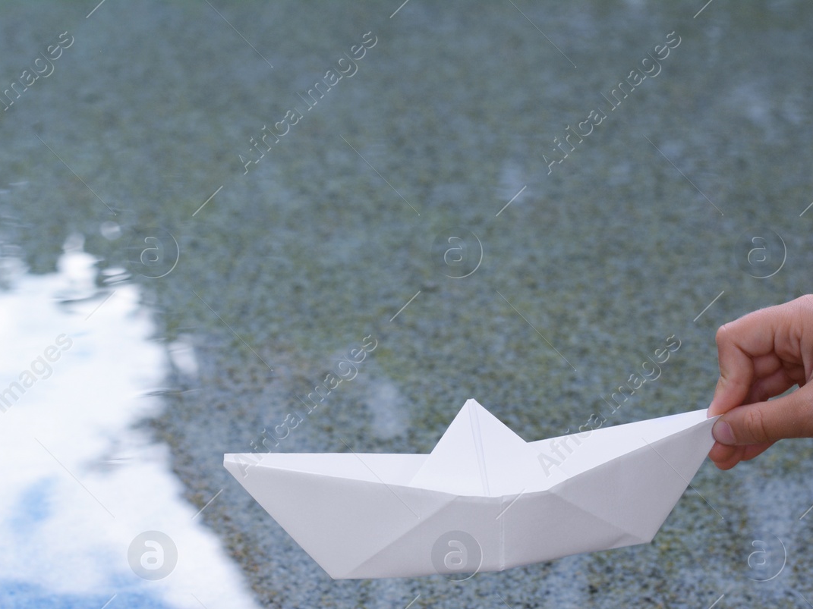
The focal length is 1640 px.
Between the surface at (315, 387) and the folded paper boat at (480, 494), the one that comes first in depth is the folded paper boat at (480, 494).
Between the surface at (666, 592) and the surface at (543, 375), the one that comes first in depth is the surface at (666, 592).
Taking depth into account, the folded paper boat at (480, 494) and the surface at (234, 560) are 20cm apart.
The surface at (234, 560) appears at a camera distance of 89cm.
